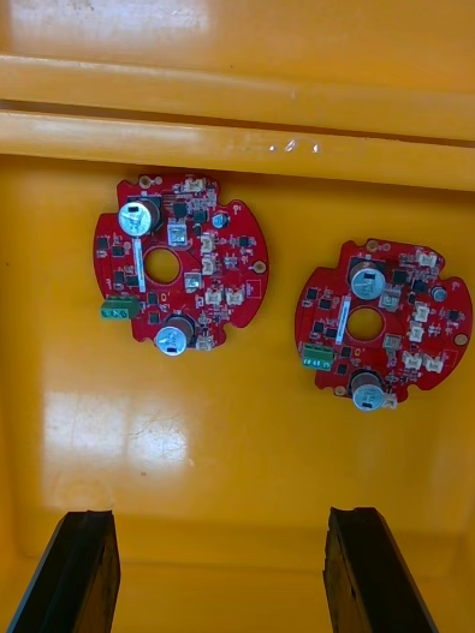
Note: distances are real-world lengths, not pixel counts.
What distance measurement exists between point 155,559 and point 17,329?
185mm

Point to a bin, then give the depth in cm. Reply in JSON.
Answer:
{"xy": [238, 483], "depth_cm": 30.5}

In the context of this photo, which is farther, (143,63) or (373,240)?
(373,240)

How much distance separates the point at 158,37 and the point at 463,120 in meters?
0.137

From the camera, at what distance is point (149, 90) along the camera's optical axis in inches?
6.29

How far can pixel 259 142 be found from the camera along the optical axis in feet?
0.545

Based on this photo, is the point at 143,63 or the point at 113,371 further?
the point at 113,371

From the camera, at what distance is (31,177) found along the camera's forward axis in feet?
0.759

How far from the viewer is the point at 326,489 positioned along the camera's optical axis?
30.7 cm

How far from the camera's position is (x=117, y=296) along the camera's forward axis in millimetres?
249

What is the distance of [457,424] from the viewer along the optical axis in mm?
289

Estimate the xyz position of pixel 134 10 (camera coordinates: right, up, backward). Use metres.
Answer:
(-0.046, 0.137, -0.204)

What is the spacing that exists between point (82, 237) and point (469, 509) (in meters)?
0.296

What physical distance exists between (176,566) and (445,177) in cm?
29.6

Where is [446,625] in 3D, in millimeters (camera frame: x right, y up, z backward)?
(136, -201, -314)

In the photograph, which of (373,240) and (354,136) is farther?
(373,240)

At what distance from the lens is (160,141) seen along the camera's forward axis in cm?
16.6

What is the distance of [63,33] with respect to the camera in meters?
0.208
